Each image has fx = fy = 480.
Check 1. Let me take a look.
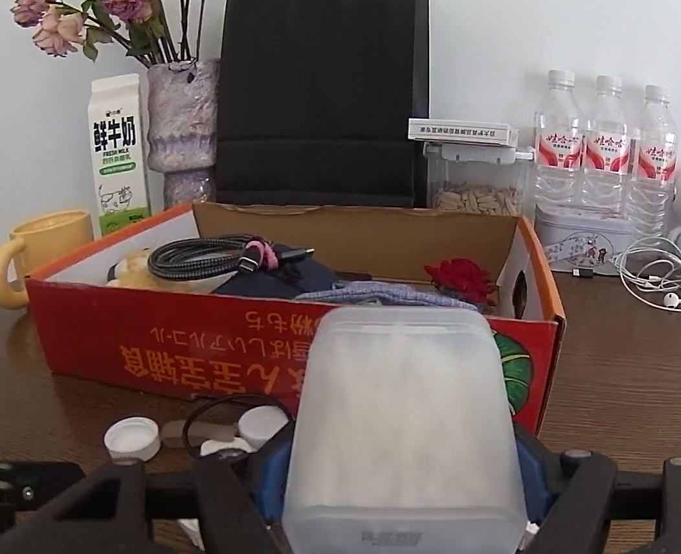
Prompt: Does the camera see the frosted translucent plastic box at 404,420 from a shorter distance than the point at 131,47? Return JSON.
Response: {"result": true}

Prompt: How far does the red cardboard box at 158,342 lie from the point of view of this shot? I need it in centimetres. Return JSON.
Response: {"result_cm": 25.2}

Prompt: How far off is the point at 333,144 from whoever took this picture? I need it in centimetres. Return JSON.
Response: {"result_cm": 53.8}

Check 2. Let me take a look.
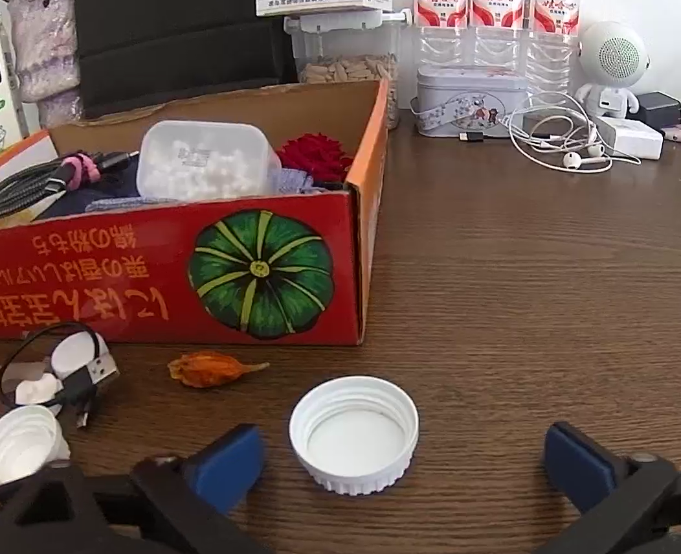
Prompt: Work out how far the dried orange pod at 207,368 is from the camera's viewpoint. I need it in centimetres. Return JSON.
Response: {"result_cm": 18.4}

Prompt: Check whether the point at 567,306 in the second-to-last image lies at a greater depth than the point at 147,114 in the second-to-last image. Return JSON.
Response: {"result": false}

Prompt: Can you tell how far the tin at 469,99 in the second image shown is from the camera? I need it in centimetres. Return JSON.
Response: {"result_cm": 42.2}

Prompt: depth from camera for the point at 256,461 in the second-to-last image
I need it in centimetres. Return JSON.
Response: {"result_cm": 9.8}

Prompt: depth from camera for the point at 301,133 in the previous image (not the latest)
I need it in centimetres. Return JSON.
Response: {"result_cm": 54.8}

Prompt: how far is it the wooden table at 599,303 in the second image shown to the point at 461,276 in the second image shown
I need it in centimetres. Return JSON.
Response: {"result_cm": 7.1}

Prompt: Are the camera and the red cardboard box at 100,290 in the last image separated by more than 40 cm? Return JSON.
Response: {"result": false}

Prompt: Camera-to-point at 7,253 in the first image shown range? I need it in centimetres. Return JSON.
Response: {"result_cm": 37.8}

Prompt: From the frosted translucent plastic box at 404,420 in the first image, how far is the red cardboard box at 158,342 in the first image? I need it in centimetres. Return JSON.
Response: {"result_cm": 18.3}

